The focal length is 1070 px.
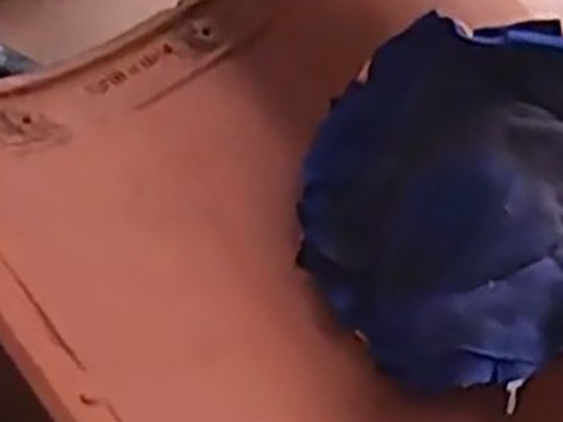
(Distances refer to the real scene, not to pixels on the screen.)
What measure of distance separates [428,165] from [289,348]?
0.10 m

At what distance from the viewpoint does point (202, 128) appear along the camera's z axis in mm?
508

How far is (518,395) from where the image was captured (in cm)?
43.3

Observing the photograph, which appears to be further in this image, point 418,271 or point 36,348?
point 418,271

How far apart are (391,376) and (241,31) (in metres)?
0.18

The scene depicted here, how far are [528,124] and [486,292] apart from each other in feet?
0.24

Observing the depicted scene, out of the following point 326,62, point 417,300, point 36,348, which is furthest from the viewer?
point 326,62

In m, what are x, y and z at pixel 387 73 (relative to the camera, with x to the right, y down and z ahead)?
(0.047, -0.061, 0.483)

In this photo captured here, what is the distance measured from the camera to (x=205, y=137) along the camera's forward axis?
506mm

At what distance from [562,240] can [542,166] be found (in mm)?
33

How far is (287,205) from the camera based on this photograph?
49.0 centimetres

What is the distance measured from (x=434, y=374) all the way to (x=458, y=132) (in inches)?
4.17

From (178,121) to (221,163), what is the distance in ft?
0.10

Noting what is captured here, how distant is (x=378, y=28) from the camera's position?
0.49 meters

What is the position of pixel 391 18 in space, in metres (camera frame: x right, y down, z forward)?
(0.049, -0.086, 0.494)

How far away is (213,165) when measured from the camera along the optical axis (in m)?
0.50

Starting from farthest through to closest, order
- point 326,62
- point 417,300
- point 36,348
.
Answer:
point 326,62 > point 417,300 > point 36,348

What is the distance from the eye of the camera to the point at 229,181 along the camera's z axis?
1.623 feet

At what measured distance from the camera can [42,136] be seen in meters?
0.48

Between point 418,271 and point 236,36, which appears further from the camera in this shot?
point 236,36

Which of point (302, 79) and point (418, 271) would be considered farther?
point (302, 79)

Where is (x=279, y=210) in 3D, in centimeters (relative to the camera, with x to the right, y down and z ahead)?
(-0.1, 0.0, 48.8)

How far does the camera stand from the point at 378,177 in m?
0.48
